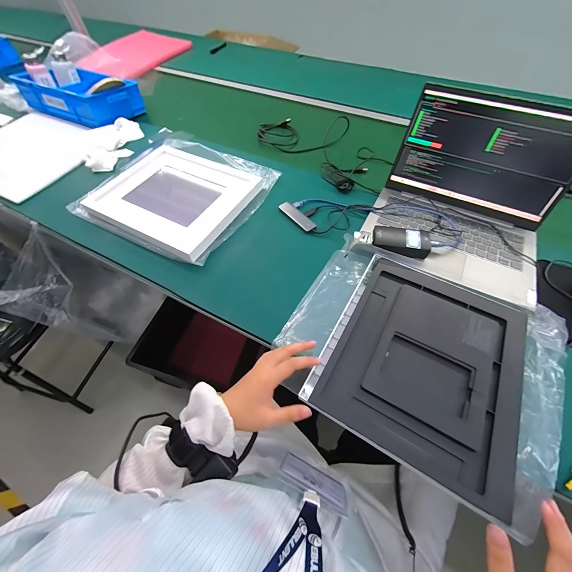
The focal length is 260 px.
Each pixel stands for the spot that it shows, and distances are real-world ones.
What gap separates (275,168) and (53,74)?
36.33 inches

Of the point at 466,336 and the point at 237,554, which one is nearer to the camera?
the point at 237,554

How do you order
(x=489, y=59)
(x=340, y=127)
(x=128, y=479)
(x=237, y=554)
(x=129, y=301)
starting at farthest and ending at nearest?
1. (x=489, y=59)
2. (x=129, y=301)
3. (x=340, y=127)
4. (x=128, y=479)
5. (x=237, y=554)

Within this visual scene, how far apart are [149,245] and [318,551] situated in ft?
1.80

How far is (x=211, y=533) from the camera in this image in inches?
8.25

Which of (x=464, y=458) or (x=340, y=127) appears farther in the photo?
(x=340, y=127)

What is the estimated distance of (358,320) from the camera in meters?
0.43

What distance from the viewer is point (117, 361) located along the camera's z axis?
3.996ft

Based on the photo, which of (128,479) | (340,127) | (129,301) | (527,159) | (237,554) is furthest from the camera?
(129,301)

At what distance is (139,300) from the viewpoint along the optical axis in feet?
3.91

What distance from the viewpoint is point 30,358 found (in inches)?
51.77

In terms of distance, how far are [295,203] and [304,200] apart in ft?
0.08

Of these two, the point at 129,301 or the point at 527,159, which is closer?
the point at 527,159

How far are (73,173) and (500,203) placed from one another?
110.9 cm

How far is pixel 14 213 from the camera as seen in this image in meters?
0.73

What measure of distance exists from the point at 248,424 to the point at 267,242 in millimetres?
342

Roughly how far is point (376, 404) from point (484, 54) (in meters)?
1.88

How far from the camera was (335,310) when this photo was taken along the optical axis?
1.509 feet

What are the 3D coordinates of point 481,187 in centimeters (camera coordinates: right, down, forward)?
(42.3, -21.5, 56.6)

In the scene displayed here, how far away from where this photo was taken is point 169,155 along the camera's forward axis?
2.348 feet

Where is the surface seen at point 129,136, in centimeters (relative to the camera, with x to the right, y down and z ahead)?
(-50.1, -47.9, 83.8)

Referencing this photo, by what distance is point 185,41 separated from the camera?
4.217 feet

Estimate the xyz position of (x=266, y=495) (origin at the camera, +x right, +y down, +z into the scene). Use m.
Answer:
(-0.020, 0.223, 0.279)
